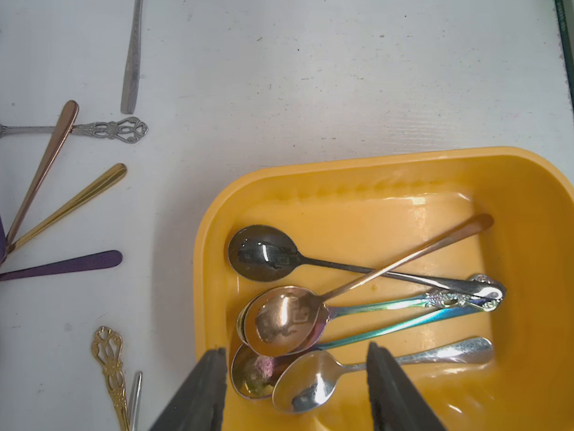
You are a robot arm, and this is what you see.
**Horizontally, does moving the gripper right lead toward the storage box @ (559, 218)? Reply YES or NO.**
YES

**If the gripper's fingertips can go 6 cm, is the rose-gold spoon @ (285, 321) close enough to reach in a straight line? Reply YES or NO.**
NO

